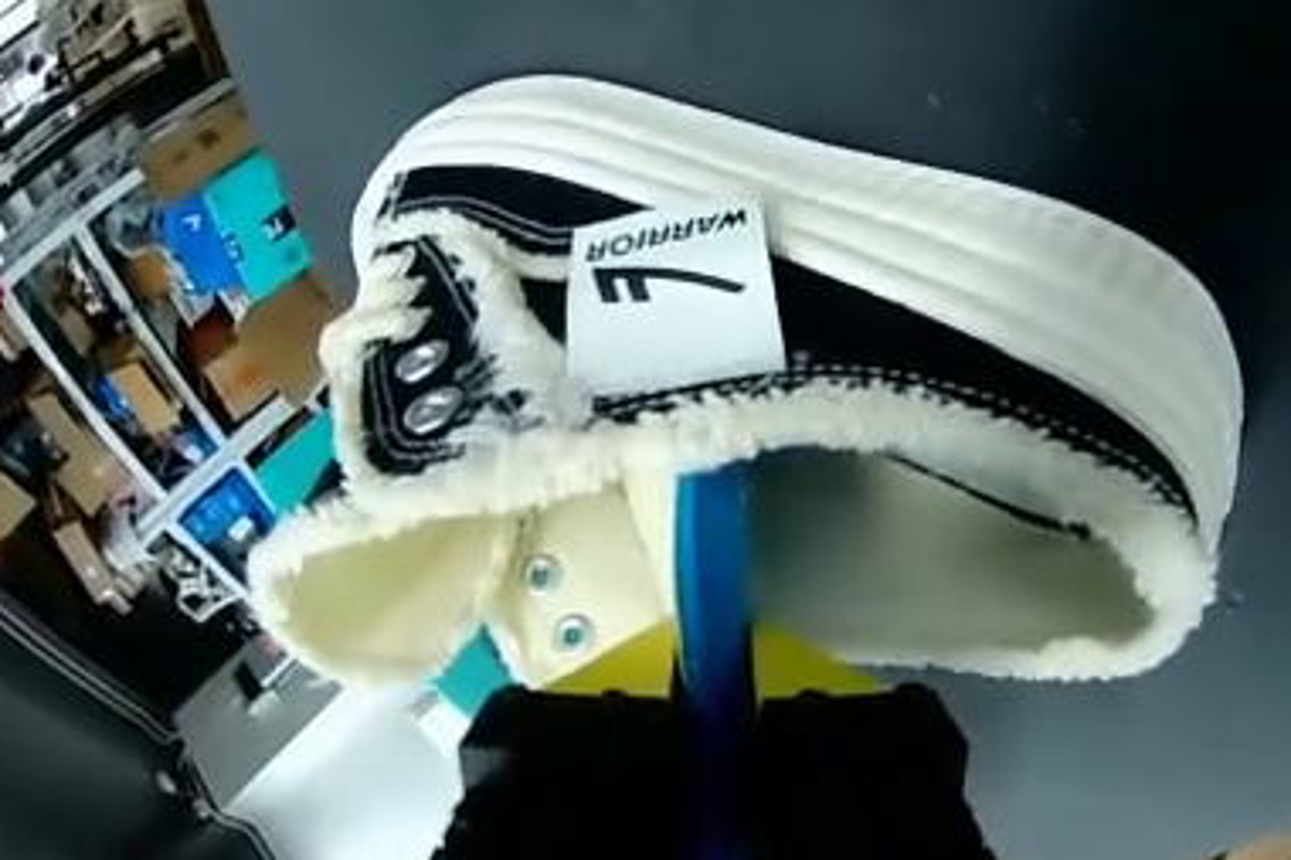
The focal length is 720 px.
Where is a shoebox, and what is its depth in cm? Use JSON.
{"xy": [185, 158], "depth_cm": 118.6}
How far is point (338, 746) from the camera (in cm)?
290.8
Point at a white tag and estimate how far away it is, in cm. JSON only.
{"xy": [667, 287], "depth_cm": 11.2}
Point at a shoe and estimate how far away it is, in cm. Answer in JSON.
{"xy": [990, 433], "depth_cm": 8.8}
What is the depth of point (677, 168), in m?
0.134
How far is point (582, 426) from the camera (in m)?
0.099
